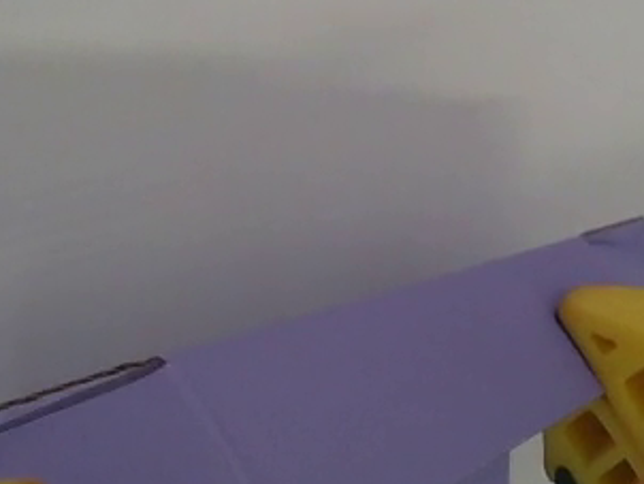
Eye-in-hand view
What's the 3D distance the spot at pixel (581, 203) to the spot at pixel (568, 128)? Reply in plain English. Around 35 mm, point to point.
What's the 3D distance the spot at pixel (598, 252) to the spot at pixel (529, 414)? Reply in plain English. Around 65 mm, point to point.
What's the 3D distance the spot at pixel (472, 256) to the spot at pixel (483, 50)? Reply in plain English. Around 85 mm, point to point.
